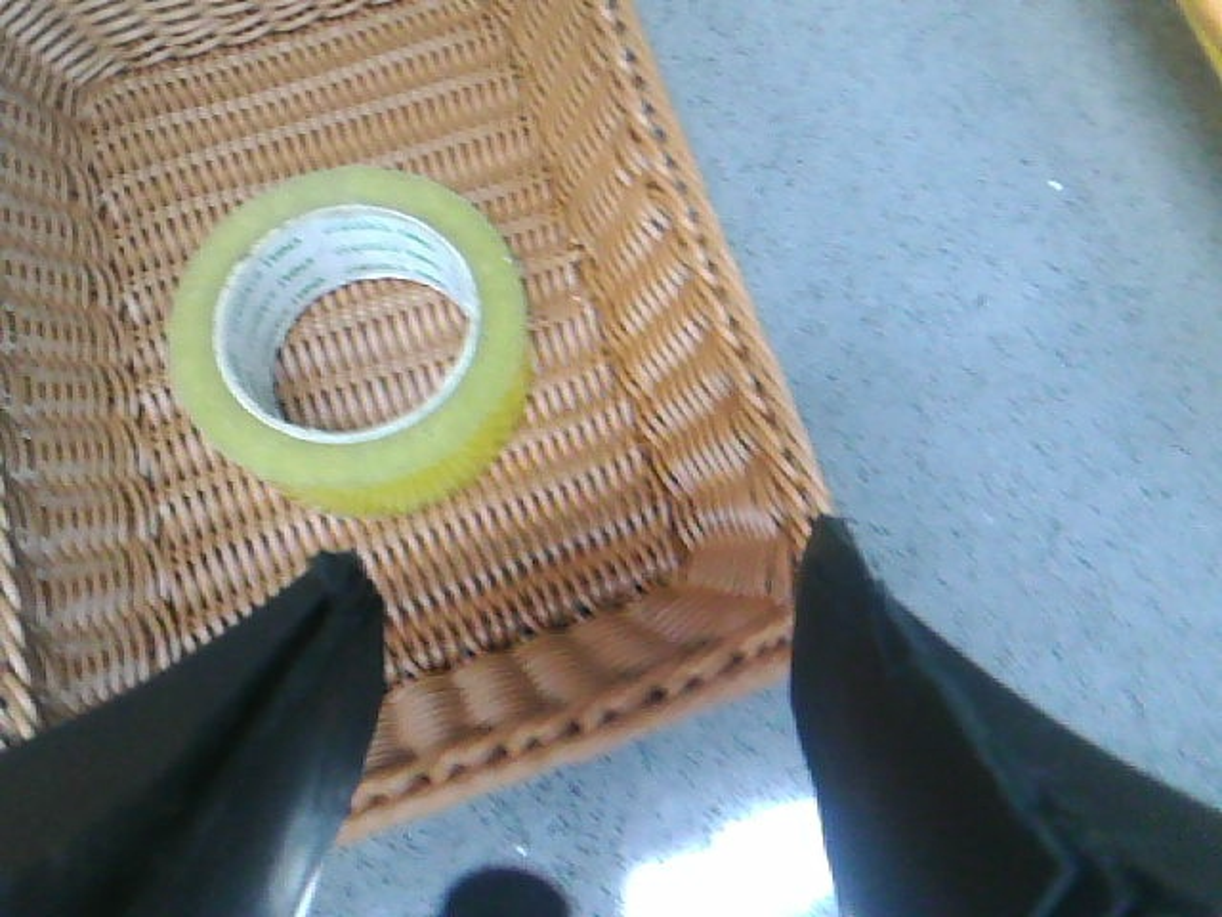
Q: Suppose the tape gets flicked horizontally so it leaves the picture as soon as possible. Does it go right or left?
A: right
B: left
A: B
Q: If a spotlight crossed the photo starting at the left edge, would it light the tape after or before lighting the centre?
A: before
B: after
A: A
